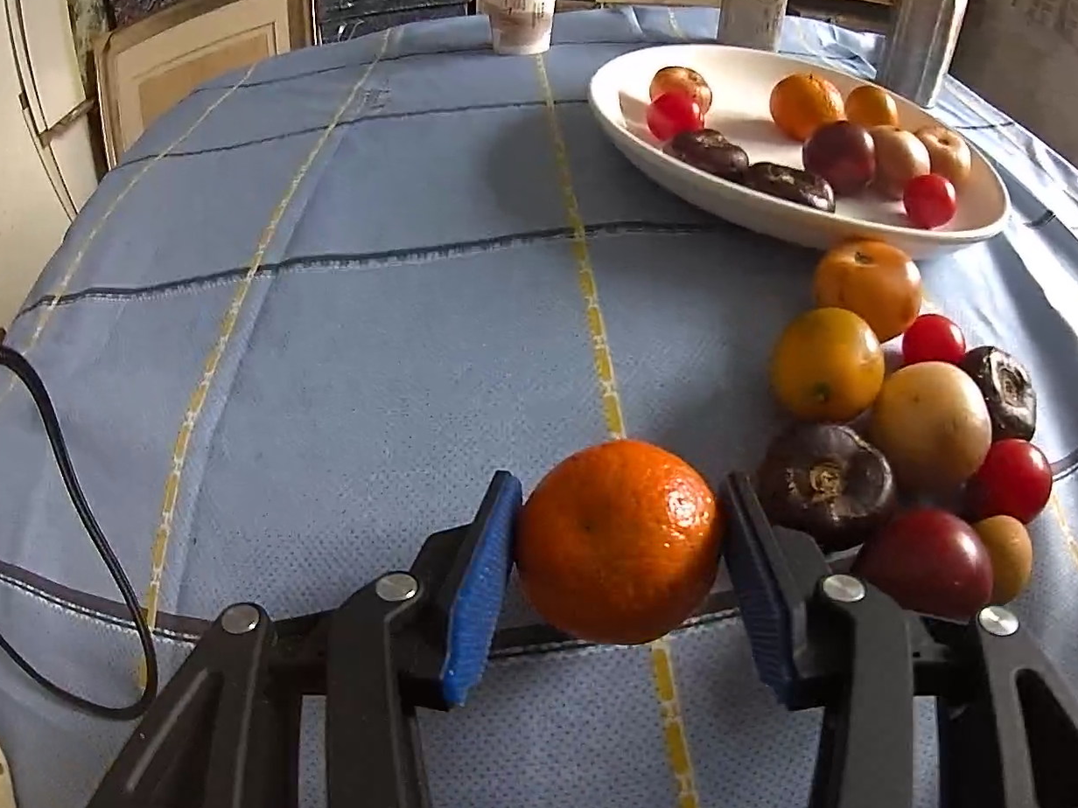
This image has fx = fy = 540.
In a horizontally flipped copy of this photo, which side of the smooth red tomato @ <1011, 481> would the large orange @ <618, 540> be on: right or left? right
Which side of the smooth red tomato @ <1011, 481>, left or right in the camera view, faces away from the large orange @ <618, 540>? right
